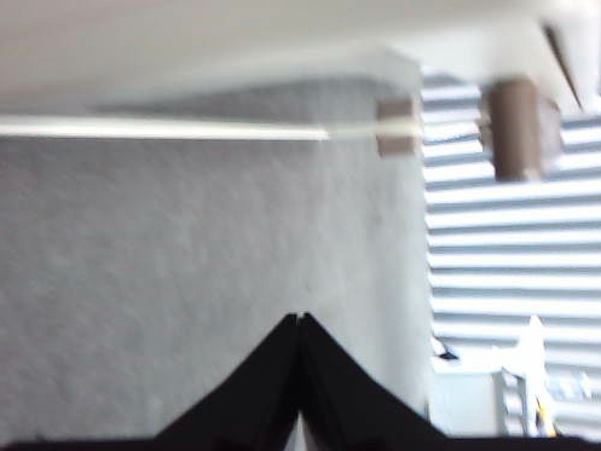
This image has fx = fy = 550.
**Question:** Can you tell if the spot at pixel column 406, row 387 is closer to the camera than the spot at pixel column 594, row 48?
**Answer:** nope

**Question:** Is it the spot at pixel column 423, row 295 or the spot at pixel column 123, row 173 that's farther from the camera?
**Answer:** the spot at pixel column 423, row 295

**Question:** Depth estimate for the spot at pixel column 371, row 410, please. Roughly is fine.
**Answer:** 9 centimetres

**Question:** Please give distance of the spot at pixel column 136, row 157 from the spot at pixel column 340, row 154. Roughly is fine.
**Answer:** 26 centimetres

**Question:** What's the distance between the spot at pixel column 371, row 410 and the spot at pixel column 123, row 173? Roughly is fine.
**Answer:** 21 centimetres

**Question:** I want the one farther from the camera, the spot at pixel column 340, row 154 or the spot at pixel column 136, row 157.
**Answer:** the spot at pixel column 340, row 154

